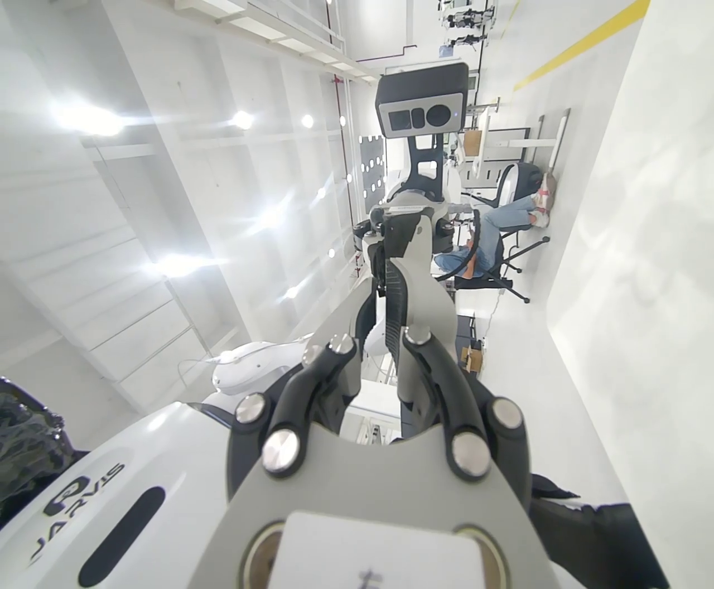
Question: From this vantage point, how far off is pixel (x=464, y=396)?
(1) 0.10 meters
(2) 0.07 meters
Answer: 2

Question: I'm trying to figure out if pixel (x=544, y=278) or pixel (x=227, y=398) is closer to the camera. Which?
(1) pixel (x=227, y=398)
(2) pixel (x=544, y=278)
Answer: 1

Question: Which is nearer to us in this shot, pixel (x=533, y=228) or pixel (x=477, y=410)?
(1) pixel (x=533, y=228)
(2) pixel (x=477, y=410)
Answer: 2

Question: please estimate depth for pixel (x=544, y=244)
(1) 4.34 meters
(2) 2.25 meters
(3) 1.17 meters
Answer: 2

Question: Please tell me the depth of pixel (x=467, y=42) as seen from the camera.
(1) 2.58 meters
(2) 5.32 meters
(3) 10.98 meters
(4) 22.67 meters
Answer: 2

Question: Length of the straight line joining pixel (x=227, y=398) and pixel (x=544, y=278)?
(1) 2.48 meters
(2) 3.79 meters
Answer: 1

